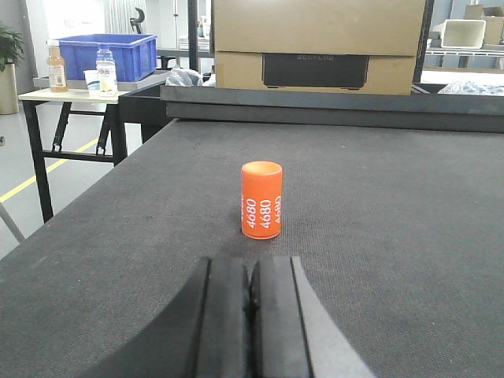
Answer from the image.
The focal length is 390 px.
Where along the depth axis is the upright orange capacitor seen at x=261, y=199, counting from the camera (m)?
0.419
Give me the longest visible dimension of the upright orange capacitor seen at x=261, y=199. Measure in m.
0.089
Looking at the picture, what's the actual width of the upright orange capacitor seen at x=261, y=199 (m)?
0.045
